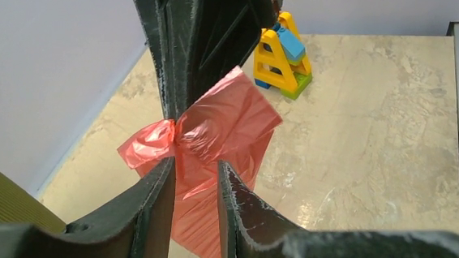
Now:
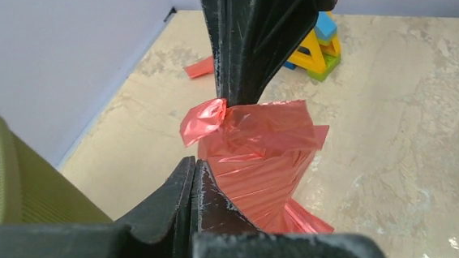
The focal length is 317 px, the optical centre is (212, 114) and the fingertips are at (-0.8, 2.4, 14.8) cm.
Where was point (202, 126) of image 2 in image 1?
[148, 149]
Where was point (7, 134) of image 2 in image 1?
out of view
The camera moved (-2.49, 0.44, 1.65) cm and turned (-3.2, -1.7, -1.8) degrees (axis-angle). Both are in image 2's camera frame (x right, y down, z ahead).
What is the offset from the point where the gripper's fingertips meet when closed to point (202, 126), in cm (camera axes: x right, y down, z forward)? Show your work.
Match in image 1: (148, 149)
Lens distortion: small
With the camera's turn undone = (148, 149) rotated by (3.2, 1.7, 1.8) degrees = (157, 129)
Shift in x = 157 − 202 = -45 px
Pixels from centre = 157 − 212 = -55 px
Depth = (focal length × move right − pixels from centre × move ahead) / shift = (317 × (-2.49) − (-55) × 1.65) / (-45) = (-789.33 − (-90.75)) / (-45) = -698.58 / (-45) = 15.5 cm
Right of the camera = (x − centre x) × depth / focal length = (202 − 212) × 15.5 / 317 = -0.5 cm
Down from the camera = (y − centre y) × depth / focal length = (126 − 114) × 15.5 / 317 = 0.6 cm
From the fingertips = (right, down, depth) − fingertips = (-0.5, 0.6, 15.5) − (-0.8, 2.4, 14.8) = (0.3, -1.8, 0.7) cm
Is that point where the fingertips would close? no
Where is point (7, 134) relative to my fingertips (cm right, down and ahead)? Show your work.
Match in image 1: out of view, so can't triangulate
Estimated depth ≈ 28.8 cm
Right of the camera ≈ -18.9 cm
Down from the camera ≈ 1.8 cm
From the fingertips = (right, down, depth) − fingertips = (-18.9, 1.8, 28.8) − (-0.8, 2.4, 14.8) = (-18.1, -0.6, 14.0) cm
Is that point where the fingertips would close? no
